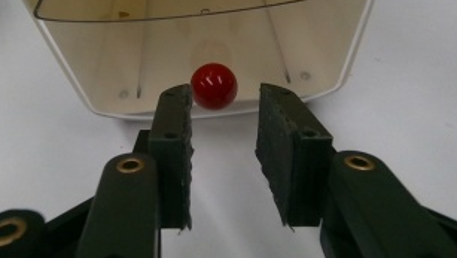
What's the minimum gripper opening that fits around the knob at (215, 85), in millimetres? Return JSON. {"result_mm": 14}
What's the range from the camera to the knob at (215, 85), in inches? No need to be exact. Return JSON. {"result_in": 4}
